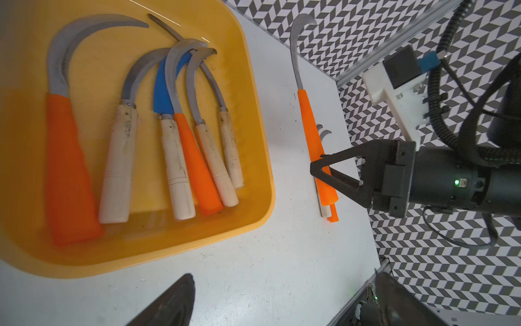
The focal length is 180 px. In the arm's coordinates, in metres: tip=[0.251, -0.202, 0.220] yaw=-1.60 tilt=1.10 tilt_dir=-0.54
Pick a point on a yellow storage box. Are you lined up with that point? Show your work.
Yellow storage box: pixel (252, 94)
Where the gripper would land if it went straight down: (162, 264)
Gap right in the image ≈ 0.060 m
Gap up in the image ≈ 0.236 m
Image right, in the arm's axes = (cos(yaw), sin(yaw)) = (cos(-1.60), sin(-1.60)) = (-0.029, -1.000)
Image up, in the arm's axes = (-sin(yaw), cos(yaw)) = (1.000, -0.029)
Move = gap right * image right + gap up * image up = 0.060 * (-0.029, -1.000) + 0.236 * (1.000, -0.029) = (0.234, -0.067) m
Target = tip + move = (0.251, -0.202) + (0.234, -0.067) = (0.485, -0.269) m
Length of the move = sqrt(0.234^2 + (-0.067)^2) = 0.243 m
Lined up (within 0.02 m)? 0.243 >= 0.02, so no
